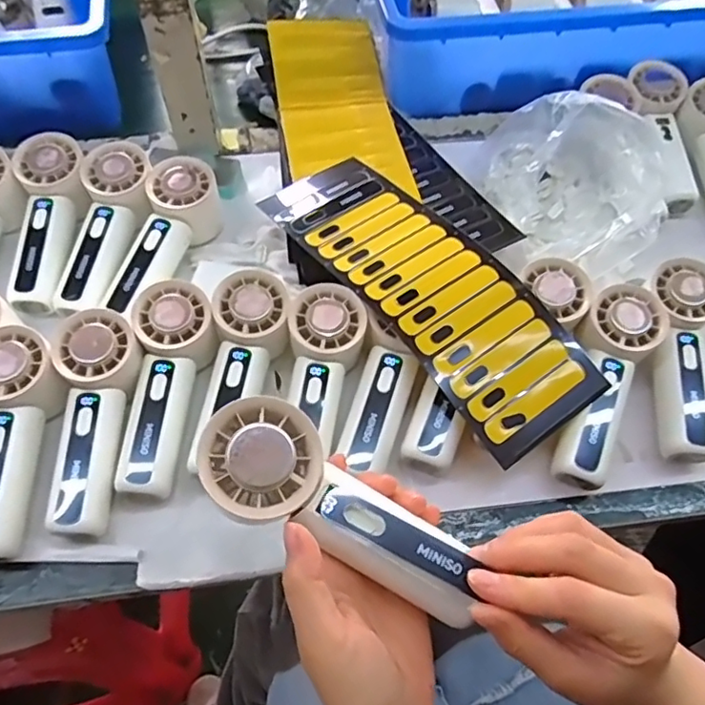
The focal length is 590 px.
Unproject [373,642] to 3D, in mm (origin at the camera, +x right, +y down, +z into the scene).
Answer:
(10, 131, 255)

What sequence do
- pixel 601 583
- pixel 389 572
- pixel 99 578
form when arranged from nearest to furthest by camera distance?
pixel 601 583 < pixel 389 572 < pixel 99 578

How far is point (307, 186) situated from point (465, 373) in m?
0.23

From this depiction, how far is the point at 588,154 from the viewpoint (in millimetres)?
573

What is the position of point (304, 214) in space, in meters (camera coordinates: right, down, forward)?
(-0.040, -0.115, 0.505)

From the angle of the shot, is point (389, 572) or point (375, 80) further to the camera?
point (375, 80)

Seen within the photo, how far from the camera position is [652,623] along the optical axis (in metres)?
0.24

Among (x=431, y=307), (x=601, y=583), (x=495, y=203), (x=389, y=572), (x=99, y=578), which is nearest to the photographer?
(x=601, y=583)

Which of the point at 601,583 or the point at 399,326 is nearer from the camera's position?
the point at 601,583

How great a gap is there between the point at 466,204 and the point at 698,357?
22.9 centimetres

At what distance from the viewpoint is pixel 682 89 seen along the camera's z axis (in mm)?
609

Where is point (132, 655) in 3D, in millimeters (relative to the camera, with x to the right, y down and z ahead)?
(-305, 421, 782)

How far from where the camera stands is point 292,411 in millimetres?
280

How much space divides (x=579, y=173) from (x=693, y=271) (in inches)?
6.58

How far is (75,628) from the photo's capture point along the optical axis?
0.65 metres

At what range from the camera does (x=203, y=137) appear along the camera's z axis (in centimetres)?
58.6

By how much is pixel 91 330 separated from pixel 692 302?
1.483 ft

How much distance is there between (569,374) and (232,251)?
301mm

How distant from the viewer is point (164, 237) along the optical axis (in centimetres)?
49.6

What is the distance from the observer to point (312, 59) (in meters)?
0.65

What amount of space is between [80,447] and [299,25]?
510 millimetres

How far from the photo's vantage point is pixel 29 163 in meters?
0.53

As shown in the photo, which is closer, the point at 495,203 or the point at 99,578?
the point at 99,578
